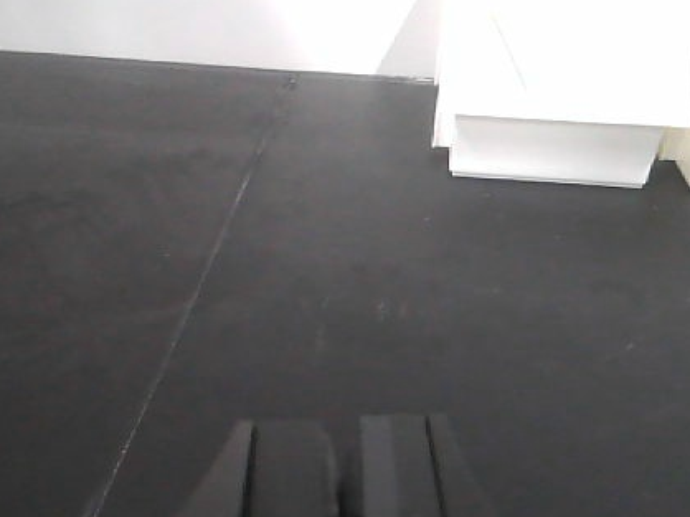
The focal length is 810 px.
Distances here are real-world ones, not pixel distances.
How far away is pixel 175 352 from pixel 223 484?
0.953 feet

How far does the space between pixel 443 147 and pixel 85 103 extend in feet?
0.929

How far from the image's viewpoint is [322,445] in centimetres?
10.5

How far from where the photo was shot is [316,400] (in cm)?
35.6

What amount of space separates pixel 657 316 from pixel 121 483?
0.901 feet

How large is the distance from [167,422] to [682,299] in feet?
0.898

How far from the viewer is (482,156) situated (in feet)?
1.776

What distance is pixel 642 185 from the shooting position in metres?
0.544

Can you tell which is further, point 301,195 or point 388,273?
point 301,195

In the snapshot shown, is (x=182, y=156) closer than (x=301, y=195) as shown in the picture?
No

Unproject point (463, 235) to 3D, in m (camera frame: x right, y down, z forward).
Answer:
(0.070, -0.014, 0.484)

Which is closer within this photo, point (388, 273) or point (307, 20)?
point (388, 273)

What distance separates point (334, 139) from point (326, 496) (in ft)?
1.714

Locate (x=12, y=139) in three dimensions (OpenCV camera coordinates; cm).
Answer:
(-23.6, -8.4, 58.0)

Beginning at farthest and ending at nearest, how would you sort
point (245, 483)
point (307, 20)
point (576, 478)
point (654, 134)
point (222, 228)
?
point (307, 20)
point (654, 134)
point (222, 228)
point (576, 478)
point (245, 483)

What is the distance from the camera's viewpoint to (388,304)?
1.377 ft

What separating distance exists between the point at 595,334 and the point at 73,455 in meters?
0.249

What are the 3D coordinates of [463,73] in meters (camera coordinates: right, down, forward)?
(0.075, -0.117, 0.521)

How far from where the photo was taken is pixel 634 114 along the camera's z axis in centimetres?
50.4

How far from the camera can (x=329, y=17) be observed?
0.723 m

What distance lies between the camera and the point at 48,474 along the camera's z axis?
0.312 m

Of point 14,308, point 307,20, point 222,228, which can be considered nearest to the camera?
point 14,308

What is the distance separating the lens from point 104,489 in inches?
12.06
